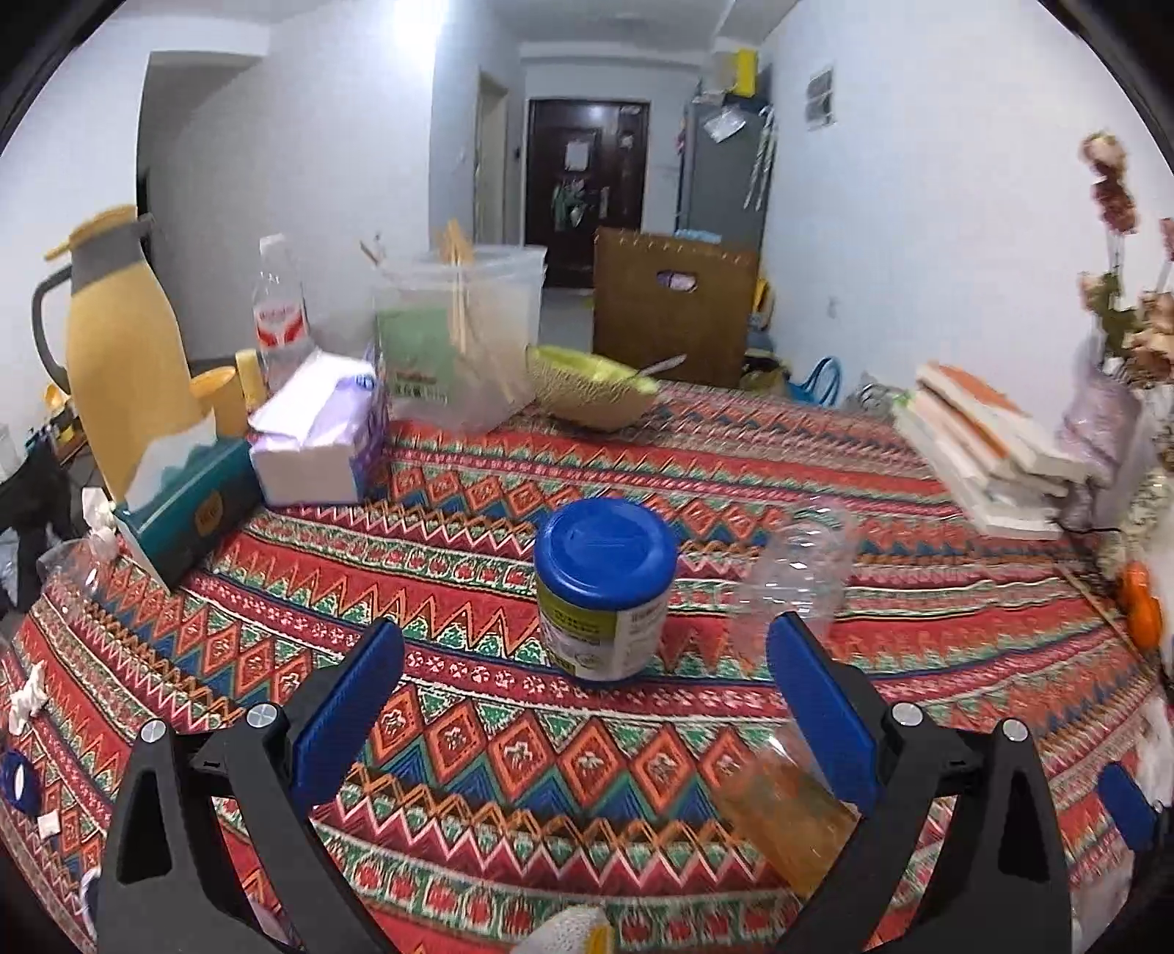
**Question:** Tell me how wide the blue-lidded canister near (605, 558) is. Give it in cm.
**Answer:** 5.4 cm

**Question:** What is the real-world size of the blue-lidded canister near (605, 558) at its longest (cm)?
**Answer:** 8.8 cm

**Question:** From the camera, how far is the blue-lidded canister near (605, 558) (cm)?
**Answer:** 18.4 cm

